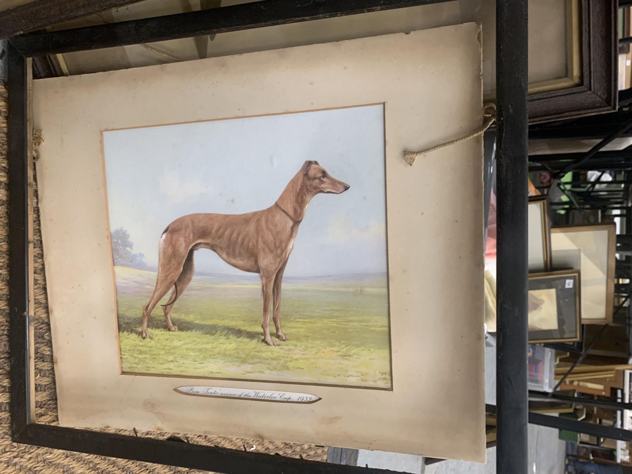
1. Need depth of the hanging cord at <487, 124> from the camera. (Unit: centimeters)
41.7 centimeters.
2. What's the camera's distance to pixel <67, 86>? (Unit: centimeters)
50.5 centimeters.
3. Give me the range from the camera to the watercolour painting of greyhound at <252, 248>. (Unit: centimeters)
48.0 centimeters.
